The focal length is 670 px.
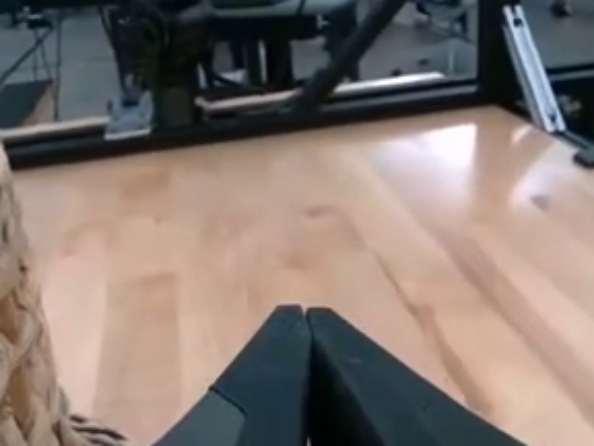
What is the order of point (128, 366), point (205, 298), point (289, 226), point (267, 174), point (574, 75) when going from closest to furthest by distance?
point (128, 366) → point (205, 298) → point (289, 226) → point (267, 174) → point (574, 75)

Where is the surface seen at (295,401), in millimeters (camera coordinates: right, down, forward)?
(0, 20, 74)

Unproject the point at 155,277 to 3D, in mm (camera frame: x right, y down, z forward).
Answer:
(-104, 40, 479)

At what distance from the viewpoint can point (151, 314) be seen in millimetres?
432

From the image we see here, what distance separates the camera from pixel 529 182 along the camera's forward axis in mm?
581

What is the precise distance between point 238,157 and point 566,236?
0.335 meters

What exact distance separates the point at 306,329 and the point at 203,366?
298mm

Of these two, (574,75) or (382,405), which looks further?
(574,75)

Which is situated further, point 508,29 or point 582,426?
point 508,29

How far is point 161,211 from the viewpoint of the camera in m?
0.585

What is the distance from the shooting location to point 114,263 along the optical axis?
504mm

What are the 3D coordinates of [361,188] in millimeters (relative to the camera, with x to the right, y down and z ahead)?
(56, -30, 599)

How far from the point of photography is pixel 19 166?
2.354 feet

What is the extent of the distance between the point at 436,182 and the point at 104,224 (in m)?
0.292

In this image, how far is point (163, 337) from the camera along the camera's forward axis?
0.409 meters

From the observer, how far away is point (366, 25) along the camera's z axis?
0.748 m

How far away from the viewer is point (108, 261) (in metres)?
0.505

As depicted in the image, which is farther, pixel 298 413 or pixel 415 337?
pixel 415 337

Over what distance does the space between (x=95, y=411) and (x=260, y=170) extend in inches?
13.91

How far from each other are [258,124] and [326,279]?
33.9 cm

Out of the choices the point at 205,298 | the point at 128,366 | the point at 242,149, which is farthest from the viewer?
the point at 242,149

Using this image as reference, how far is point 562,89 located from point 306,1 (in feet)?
1.936

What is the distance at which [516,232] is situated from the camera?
499 millimetres
